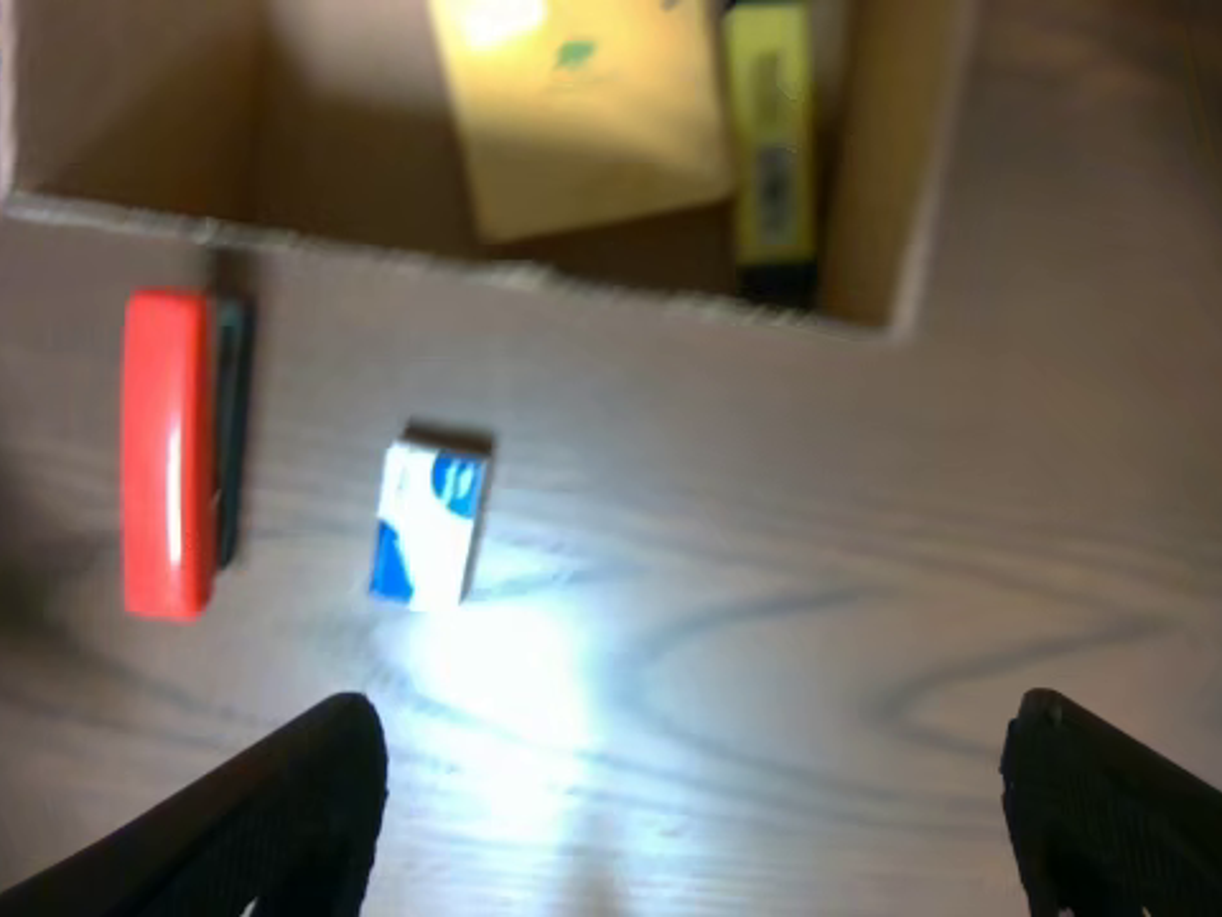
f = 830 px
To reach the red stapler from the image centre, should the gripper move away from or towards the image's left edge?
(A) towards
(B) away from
A
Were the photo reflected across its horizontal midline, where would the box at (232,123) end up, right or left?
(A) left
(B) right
A
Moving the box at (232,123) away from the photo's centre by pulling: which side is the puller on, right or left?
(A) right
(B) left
B
